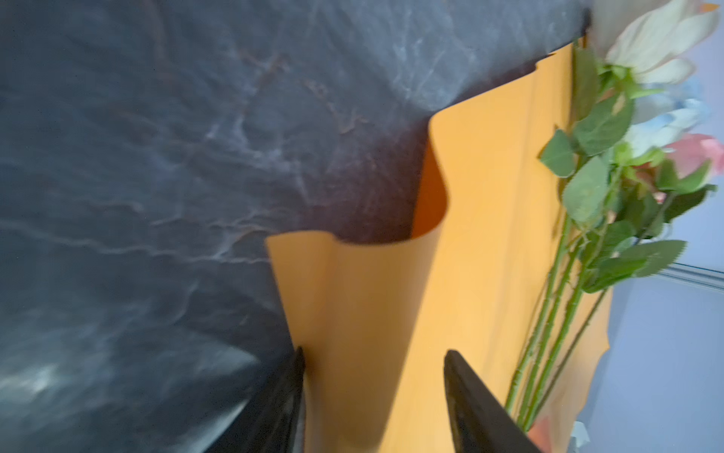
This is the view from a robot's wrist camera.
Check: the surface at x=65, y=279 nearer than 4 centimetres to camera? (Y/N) N.
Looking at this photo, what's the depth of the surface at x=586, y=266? Approximately 25.6 centimetres.
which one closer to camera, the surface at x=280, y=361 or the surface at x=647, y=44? The surface at x=280, y=361 is closer to the camera.
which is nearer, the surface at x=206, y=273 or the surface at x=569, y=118 Going with the surface at x=206, y=273.
